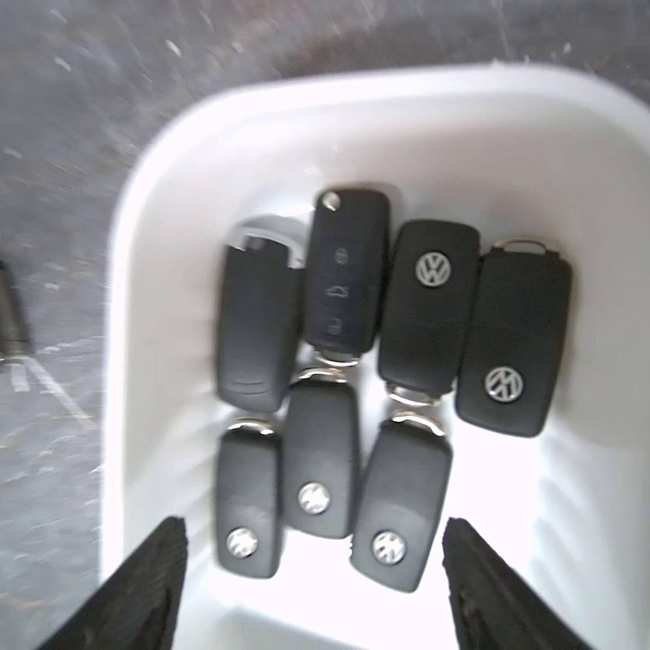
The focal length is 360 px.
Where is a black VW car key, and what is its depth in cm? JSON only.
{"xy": [261, 290], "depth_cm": 15.8}
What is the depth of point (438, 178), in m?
0.137
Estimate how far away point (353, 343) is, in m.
0.149
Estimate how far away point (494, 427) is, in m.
0.138
